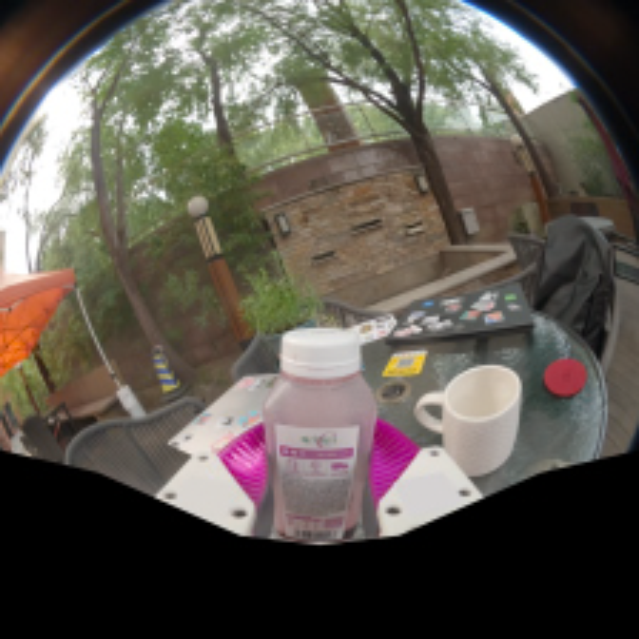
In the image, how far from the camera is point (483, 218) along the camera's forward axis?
11.175 feet

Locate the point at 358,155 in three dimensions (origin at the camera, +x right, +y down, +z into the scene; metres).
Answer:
(0.562, -2.479, 3.182)

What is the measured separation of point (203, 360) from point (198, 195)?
7.015ft

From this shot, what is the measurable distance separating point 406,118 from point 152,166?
3834mm

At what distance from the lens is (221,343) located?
3.013 metres

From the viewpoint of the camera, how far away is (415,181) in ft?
10.671

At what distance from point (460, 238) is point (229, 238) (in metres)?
3.382

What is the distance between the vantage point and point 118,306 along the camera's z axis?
248.8 centimetres

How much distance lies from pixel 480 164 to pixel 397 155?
69.63 inches

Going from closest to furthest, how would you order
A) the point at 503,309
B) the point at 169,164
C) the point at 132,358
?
the point at 503,309 < the point at 169,164 < the point at 132,358

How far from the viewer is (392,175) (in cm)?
322.5

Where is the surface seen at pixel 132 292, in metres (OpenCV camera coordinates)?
(-2.384, -0.325, 2.466)

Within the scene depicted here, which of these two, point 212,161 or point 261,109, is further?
point 261,109

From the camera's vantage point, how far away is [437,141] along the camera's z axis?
3.085 metres

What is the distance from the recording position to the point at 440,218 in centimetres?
339.8

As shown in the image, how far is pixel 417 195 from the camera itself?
330.4 cm

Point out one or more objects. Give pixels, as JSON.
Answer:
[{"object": "red bottle cap", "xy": [566, 375]}, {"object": "black chair", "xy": [580, 280]}, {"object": "white mug", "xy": [483, 415]}, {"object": "round glass table", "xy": [429, 358]}, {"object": "clear plastic bottle", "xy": [320, 429]}, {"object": "orange umbrella", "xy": [29, 309]}]

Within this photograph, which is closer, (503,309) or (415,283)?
(503,309)
